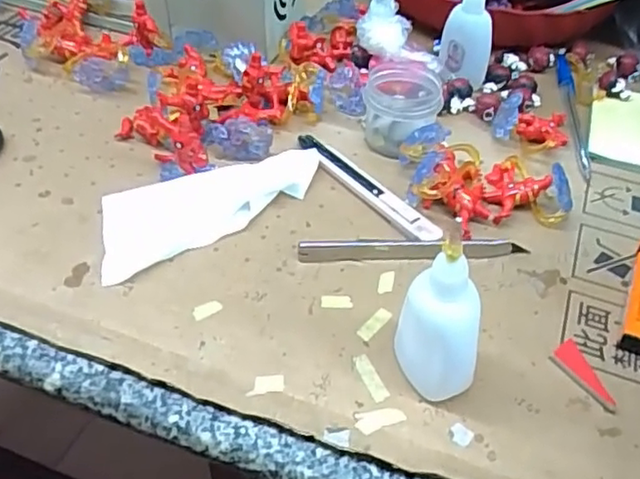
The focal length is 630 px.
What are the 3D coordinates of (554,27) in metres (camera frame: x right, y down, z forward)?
(0.204, -0.185, 0.524)

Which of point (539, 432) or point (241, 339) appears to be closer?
point (539, 432)

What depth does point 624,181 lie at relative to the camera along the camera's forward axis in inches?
16.66

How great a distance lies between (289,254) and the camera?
0.366m

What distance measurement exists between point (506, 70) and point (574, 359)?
0.277 metres

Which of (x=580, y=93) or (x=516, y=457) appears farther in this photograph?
(x=580, y=93)

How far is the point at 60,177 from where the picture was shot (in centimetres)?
41.8

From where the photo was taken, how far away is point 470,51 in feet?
1.577

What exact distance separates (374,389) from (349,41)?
0.338m

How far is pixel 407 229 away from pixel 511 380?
0.112 meters

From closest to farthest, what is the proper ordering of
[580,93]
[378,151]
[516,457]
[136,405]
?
[516,457], [136,405], [378,151], [580,93]

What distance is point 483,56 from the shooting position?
0.481m

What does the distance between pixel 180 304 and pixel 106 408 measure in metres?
0.061

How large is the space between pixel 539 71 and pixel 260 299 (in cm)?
33.3

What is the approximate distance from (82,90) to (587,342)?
40.3 centimetres

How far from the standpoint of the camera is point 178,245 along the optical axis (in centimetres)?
37.3

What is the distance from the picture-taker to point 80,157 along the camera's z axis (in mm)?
434

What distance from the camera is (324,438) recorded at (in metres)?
0.289

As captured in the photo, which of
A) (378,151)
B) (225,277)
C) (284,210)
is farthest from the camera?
(378,151)

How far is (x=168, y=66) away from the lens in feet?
1.669

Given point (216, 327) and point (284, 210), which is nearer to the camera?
point (216, 327)

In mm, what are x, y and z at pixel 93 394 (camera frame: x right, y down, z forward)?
(-109, 75, 317)

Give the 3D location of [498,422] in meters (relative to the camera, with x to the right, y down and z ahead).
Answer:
(0.083, 0.085, 0.291)
